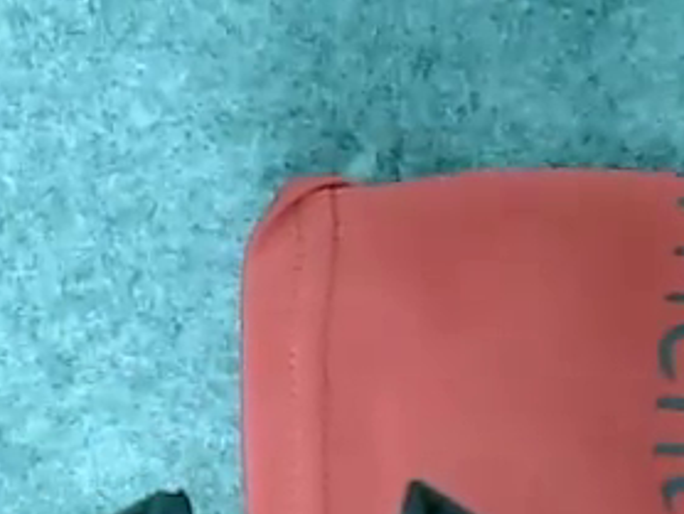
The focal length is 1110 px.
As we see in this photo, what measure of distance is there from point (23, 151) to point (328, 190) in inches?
2.32

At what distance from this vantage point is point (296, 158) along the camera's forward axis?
213 mm

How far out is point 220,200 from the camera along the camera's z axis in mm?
213

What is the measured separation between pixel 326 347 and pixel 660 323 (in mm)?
62

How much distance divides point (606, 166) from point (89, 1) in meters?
0.102

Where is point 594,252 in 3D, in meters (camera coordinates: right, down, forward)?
(0.047, -0.001, 0.211)

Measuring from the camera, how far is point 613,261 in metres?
0.212

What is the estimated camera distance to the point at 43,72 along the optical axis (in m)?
0.210

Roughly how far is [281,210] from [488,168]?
4.0 centimetres

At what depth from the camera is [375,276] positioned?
0.688 ft

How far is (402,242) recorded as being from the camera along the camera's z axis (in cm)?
21.0

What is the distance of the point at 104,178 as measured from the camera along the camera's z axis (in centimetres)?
21.2

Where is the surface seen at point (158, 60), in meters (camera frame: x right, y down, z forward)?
(-0.035, -0.037, 0.211)

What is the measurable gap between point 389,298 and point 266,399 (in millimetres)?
30

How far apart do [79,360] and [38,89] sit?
52mm

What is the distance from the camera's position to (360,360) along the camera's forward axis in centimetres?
21.0

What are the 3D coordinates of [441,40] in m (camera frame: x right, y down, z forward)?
(0.018, -0.040, 0.213)

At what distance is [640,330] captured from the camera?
0.694 ft
